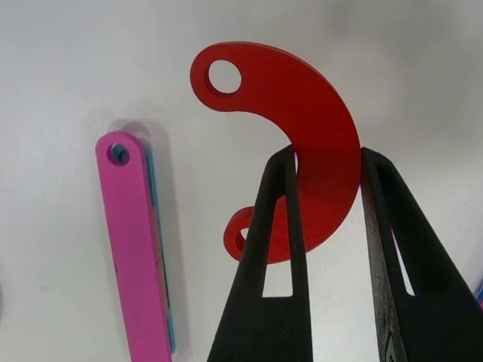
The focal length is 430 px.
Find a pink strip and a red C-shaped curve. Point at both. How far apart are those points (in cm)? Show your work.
Pink strip: pixel (135, 255), depth ≈ 19.1 cm
Red C-shaped curve: pixel (303, 143), depth ≈ 12.3 cm
Difference in the image plane ≈ 8.7 cm
Depth difference = 19.1 - 12.3 = 6.8 cm
Distance = √(difference in the image plane² + depth difference²) = √(8.7² + 6.8²) = 11.0 cm
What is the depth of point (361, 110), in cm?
17.2
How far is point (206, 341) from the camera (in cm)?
21.6
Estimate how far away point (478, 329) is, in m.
0.07
